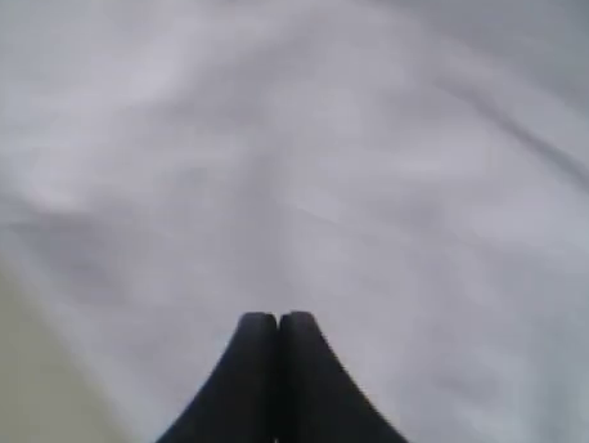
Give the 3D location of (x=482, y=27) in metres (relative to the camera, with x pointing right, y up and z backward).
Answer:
(0.096, 0.099, -0.324)

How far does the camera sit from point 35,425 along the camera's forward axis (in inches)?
9.75

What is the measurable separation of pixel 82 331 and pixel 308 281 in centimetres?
9.4

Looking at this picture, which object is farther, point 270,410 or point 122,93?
point 122,93

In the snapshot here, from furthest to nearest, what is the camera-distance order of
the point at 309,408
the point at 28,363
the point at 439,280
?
1. the point at 439,280
2. the point at 28,363
3. the point at 309,408

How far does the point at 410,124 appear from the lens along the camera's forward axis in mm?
301

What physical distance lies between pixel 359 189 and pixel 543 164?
9.4cm

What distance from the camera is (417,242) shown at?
0.289 m

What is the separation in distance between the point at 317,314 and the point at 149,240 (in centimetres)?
7.7

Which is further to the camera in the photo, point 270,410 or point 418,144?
point 418,144

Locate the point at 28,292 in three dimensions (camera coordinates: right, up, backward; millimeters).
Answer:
(-107, -29, -255)

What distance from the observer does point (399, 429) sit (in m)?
0.270

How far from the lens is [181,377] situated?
0.259 metres

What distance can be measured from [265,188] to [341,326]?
0.068 metres

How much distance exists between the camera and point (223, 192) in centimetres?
27.6

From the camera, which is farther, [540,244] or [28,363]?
[540,244]

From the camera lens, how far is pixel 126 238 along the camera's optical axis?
0.264m

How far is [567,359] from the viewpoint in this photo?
28.9 centimetres

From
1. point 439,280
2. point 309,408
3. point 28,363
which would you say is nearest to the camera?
point 309,408

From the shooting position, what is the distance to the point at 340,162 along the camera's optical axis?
28.9cm

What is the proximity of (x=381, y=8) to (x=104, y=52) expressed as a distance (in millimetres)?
136

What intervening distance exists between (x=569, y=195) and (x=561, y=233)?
0.020m

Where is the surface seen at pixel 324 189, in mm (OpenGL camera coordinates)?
(14, 14, -285)
